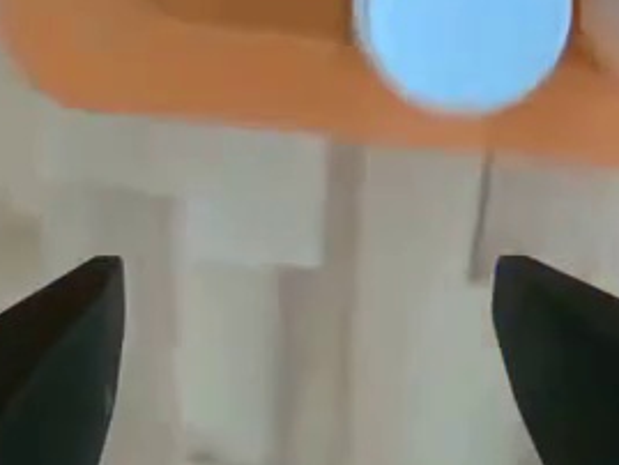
**Question:** Out of the spot at pixel (454, 334) and the spot at pixel (35, 12), which is closer in?
**Answer:** The spot at pixel (35, 12) is closer to the camera.

**Question:** Is the spot at pixel (390, 367) more distant from the camera than 0.5 m? Answer yes or no.
**Answer:** no

**Question:** Looking at this photo, what's the depth of the spot at pixel (498, 424)?
**Answer:** Roughly 0.252 m from the viewpoint.

